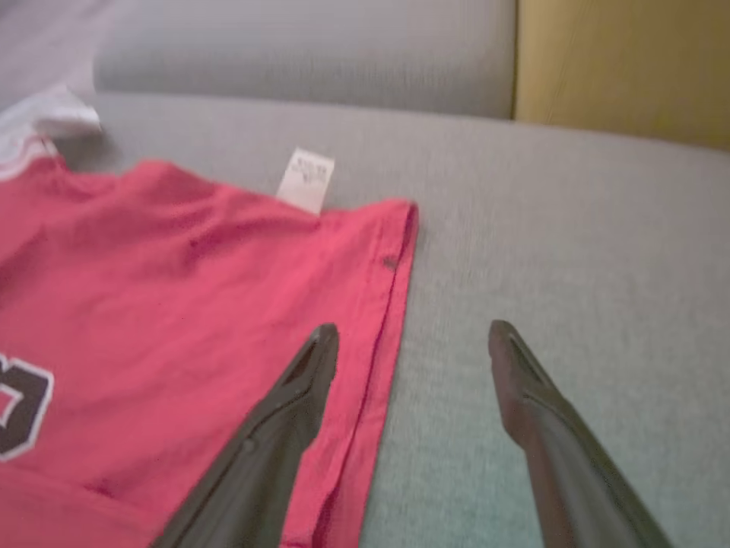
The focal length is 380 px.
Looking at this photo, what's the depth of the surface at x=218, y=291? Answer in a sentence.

The range from the camera to the surface at x=218, y=291 is 20.2 centimeters.

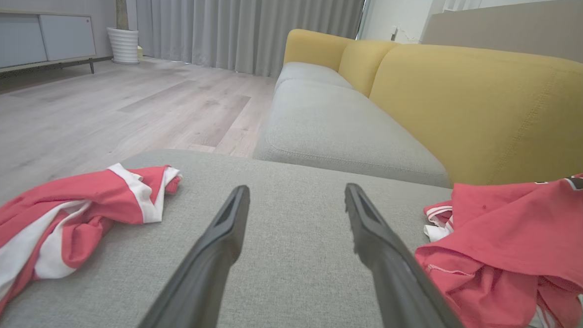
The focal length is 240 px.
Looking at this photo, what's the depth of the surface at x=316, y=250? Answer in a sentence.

The range from the camera to the surface at x=316, y=250 is 27.6 centimeters.

